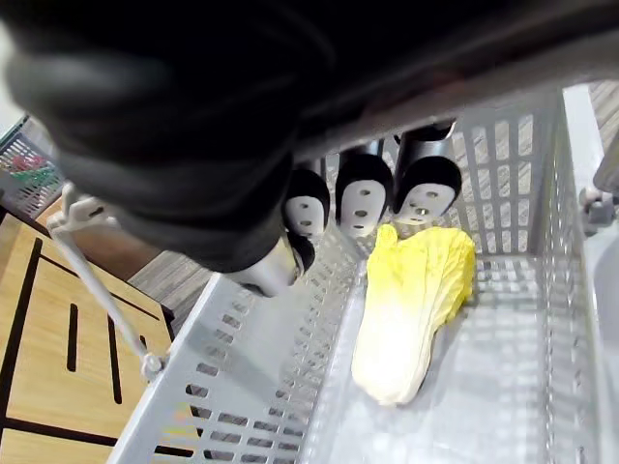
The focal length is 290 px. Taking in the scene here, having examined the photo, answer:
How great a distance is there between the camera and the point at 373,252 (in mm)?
330

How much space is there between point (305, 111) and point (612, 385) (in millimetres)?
132

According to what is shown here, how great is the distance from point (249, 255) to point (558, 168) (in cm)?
19.9

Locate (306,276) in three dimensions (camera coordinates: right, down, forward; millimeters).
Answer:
(4, 36, 303)

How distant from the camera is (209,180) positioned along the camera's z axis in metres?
0.06

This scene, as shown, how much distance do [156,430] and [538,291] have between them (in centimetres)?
32.9

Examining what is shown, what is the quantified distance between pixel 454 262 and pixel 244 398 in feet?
0.75

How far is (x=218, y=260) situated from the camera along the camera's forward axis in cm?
7.6

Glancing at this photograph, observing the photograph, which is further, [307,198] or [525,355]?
[525,355]

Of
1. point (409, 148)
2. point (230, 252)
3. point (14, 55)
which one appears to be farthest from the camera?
point (409, 148)

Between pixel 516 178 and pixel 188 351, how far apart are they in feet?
0.91

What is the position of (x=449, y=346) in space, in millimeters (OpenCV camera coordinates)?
(140, 100, 279)

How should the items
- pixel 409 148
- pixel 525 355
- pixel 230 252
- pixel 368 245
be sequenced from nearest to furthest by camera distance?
pixel 230 252, pixel 409 148, pixel 525 355, pixel 368 245

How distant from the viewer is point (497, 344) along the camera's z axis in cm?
26.8

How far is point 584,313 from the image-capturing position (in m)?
0.12

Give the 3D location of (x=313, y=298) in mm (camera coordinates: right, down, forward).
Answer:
(13, 61, 315)

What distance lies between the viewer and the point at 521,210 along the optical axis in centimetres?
25.0

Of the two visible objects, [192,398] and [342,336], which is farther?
[342,336]

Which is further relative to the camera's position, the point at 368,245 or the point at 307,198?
the point at 368,245

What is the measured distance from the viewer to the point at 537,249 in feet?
0.89

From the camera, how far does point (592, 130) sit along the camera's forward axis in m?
0.15

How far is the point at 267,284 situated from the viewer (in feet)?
0.33

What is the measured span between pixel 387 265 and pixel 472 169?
0.414 ft
